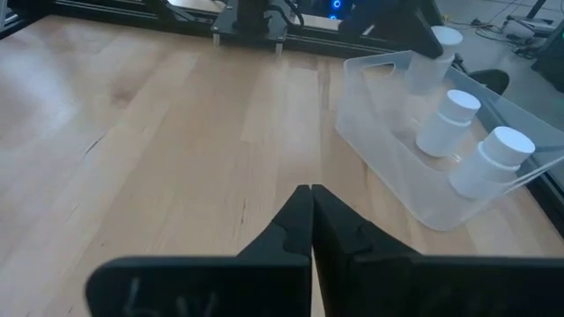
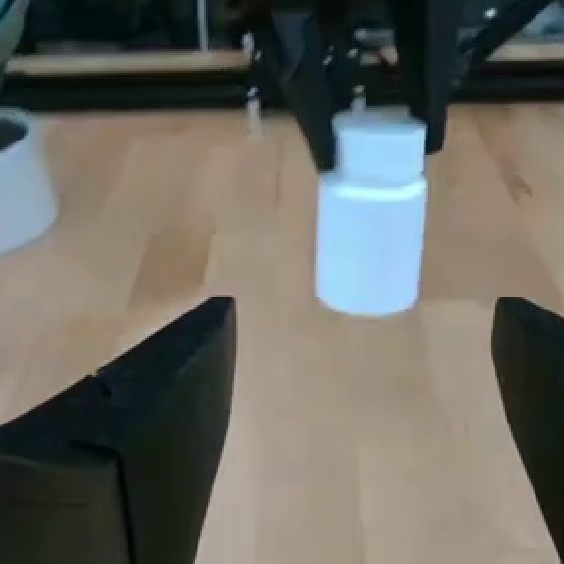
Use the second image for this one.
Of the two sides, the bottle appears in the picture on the right.
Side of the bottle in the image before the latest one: right.
